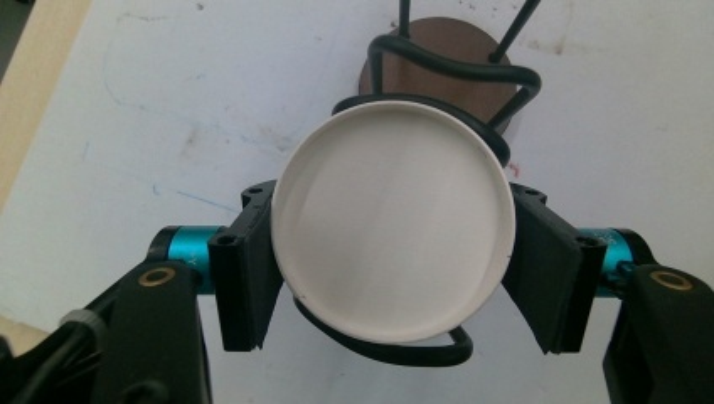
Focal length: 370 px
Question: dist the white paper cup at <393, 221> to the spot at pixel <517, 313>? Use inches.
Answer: 8.2

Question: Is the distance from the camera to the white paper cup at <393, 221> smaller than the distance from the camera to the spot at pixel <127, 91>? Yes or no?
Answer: Yes

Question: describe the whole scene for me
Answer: A two-jaw gripper with black pads and teal joints is closed around a round white cup-like object seen from above. A black wire stand with a round brown base sits around and behind it. The surface underneath is whitish with some smudges and faint blue marks.

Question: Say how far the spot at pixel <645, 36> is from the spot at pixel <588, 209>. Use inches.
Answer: 5.1

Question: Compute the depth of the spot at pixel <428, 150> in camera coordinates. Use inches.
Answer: 2.8

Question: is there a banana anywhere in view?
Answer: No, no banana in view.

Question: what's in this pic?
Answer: Black gripper jaws on either side of a round white cup-like object, with a black wire stand on a marked-up white surface.

